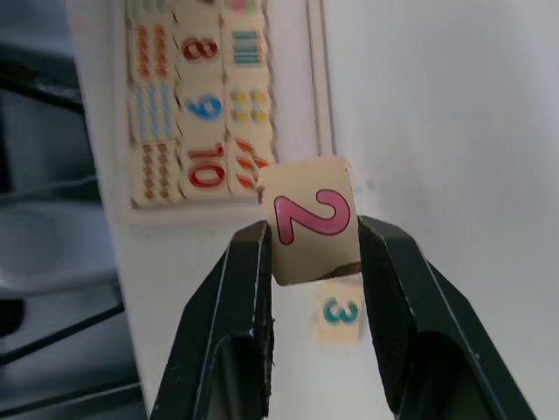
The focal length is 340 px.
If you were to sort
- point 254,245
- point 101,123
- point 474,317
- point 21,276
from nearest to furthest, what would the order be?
1. point 474,317
2. point 254,245
3. point 101,123
4. point 21,276

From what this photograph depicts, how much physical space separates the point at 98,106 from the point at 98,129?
0.046 ft

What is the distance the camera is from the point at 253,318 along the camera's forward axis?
62 millimetres

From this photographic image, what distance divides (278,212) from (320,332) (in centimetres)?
13.1

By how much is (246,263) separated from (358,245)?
36 mm

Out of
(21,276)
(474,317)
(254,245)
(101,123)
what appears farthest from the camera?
(21,276)

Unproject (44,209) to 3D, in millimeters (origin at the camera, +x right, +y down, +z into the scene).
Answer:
(-236, 1, 339)

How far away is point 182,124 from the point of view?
0.658ft

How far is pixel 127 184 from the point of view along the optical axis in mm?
196

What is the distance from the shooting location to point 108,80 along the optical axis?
200 mm

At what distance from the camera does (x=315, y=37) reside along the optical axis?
0.22m

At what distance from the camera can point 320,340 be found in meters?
0.20

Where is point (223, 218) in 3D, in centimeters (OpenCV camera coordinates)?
(-3.4, 0.6, 20.3)

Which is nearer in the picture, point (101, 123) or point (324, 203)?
point (324, 203)

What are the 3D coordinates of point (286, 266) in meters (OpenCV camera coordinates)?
(0.002, 0.016, 0.096)

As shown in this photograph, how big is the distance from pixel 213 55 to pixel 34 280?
0.869 feet

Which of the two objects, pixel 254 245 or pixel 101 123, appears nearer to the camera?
pixel 254 245

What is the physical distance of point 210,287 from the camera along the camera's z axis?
0.226ft

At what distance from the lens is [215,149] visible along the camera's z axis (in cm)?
20.2

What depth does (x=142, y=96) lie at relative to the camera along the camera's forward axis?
200 mm

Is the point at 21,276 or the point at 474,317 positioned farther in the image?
the point at 21,276

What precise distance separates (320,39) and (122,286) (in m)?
0.19
